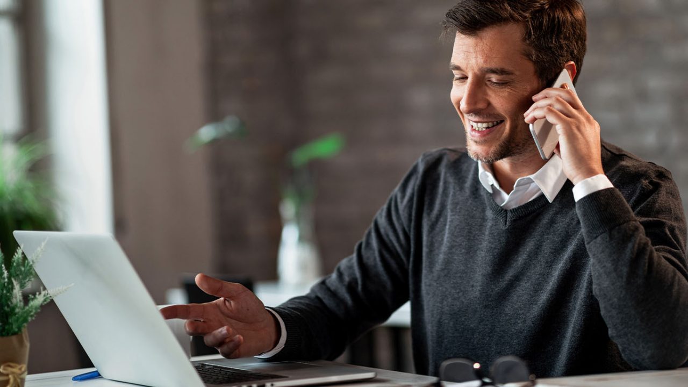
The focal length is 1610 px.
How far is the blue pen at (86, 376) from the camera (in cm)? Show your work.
Edge pixels: (71, 380), (99, 373)
Actual size across the view ≈ 3.7 cm
Size in pixels = √((99 - 71)² + (380 - 373)²) = 29 px
Depth = focal length × actual size / size in pixels = 1610 × 3.7 / 29 = 205.4 cm
